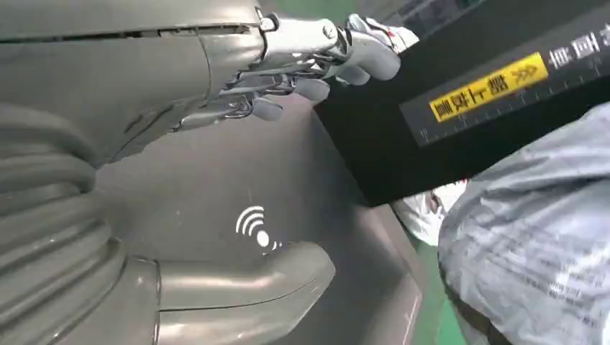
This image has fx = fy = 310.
**If I'm looking through this camera, how far away is the surface at column 310, row 320? (in millimetres) A rough figure will do.**
around 243 mm

